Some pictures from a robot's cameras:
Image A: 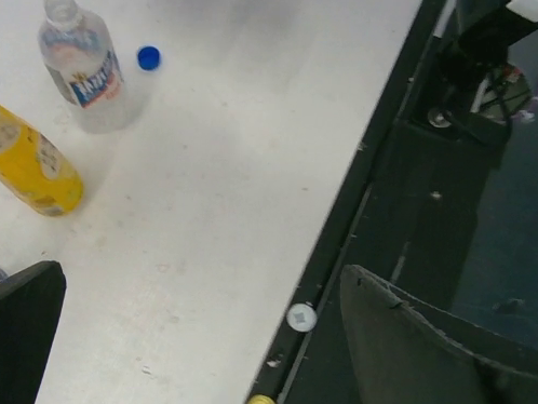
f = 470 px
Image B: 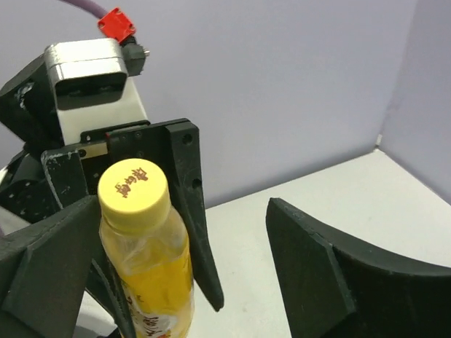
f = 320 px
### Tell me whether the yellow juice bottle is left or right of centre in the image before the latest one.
Left

